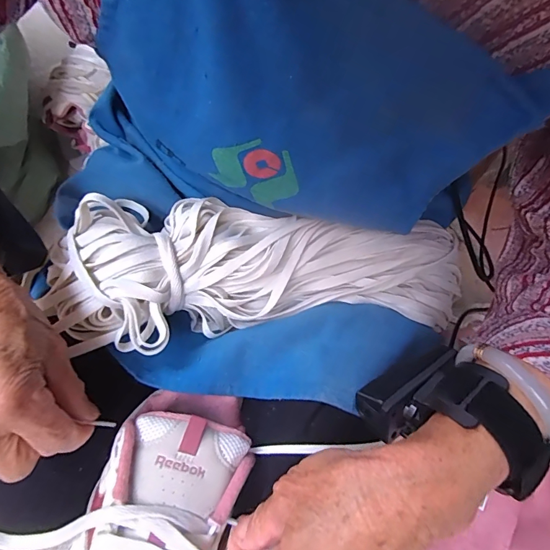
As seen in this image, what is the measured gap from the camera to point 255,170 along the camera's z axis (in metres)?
0.28

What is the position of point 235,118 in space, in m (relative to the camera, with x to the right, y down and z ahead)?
(-0.024, -0.100, 0.247)

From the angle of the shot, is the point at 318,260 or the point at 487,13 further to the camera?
the point at 318,260

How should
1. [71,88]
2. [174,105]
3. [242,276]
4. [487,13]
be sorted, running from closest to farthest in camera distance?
1. [487,13]
2. [174,105]
3. [242,276]
4. [71,88]

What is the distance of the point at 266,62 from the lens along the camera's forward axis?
21.3cm

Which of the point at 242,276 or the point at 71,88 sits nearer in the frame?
the point at 242,276

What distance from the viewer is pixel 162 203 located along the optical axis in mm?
359

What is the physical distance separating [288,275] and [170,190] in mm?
139

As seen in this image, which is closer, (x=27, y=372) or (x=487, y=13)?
(x=487, y=13)

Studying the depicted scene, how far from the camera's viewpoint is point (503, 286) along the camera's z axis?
0.876ft

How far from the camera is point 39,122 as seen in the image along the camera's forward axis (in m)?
0.82

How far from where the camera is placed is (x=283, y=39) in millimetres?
203

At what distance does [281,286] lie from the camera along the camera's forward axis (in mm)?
316

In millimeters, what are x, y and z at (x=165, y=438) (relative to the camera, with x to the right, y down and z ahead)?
(-68, 101, 263)

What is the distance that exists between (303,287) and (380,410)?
12.0 centimetres

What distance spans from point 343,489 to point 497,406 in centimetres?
8.4

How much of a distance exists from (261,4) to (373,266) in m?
0.20

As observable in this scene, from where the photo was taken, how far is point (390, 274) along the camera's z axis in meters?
0.33

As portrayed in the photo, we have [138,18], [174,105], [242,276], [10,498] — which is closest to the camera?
[138,18]

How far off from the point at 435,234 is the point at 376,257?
7.4 cm

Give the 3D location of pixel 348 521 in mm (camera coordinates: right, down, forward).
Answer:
(33, 107, 184)

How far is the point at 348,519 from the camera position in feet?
0.60
